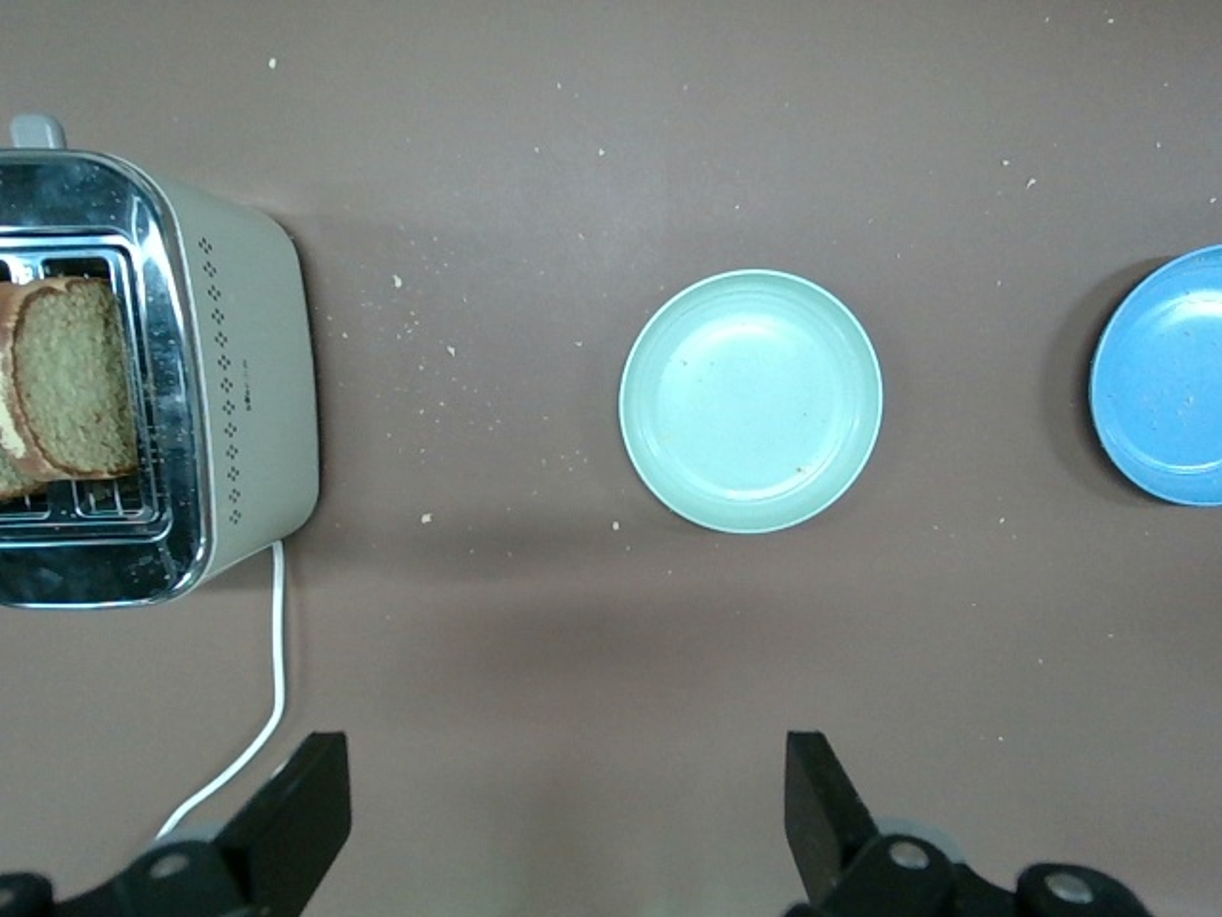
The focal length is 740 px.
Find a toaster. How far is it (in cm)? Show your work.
Location: (201, 272)
Edges: (159, 176), (159, 602)
Apparent span = 602 − 176 = 426 px
Real span ≈ 23.4 cm
Depth = focal length × real span ÷ apparent span = 740 × 23.4 ÷ 426 = 40.6 cm
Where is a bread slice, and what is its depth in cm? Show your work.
Location: (65, 396)
Edges: (62, 277), (69, 478)
Apparent span = √((69 − 62)² + (478 − 277)²) = 201 px
Real span ≈ 10.2 cm
Depth = focal length × real span ÷ apparent span = 740 × 10.2 ÷ 201 = 37.6 cm
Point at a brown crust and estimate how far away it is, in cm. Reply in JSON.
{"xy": [31, 463], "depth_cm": 36.2}
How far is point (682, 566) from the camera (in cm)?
59.9
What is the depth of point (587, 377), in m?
0.573
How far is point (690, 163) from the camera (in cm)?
54.7
